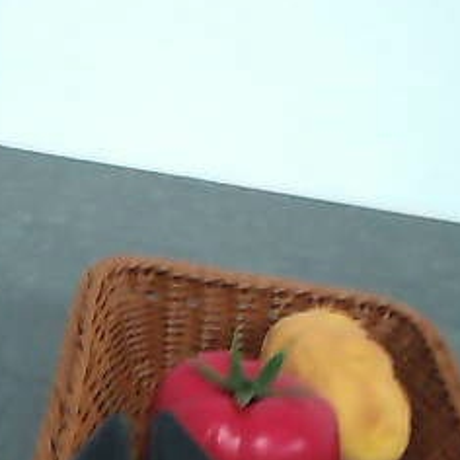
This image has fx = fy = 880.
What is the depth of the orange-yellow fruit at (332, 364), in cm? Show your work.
Actual size: about 8.8 cm
Opposite edges: (296, 312), (398, 459)
Size in the image = sqrt((398 - 296)^2 + (459 - 312)^2) = 179 px
Distance from the camera = focal length * actual size / size in the image = 880 * 8.8 / 179 = 43.3 cm
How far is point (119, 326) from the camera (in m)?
0.49
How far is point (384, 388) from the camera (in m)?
0.42
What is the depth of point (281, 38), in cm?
73.4
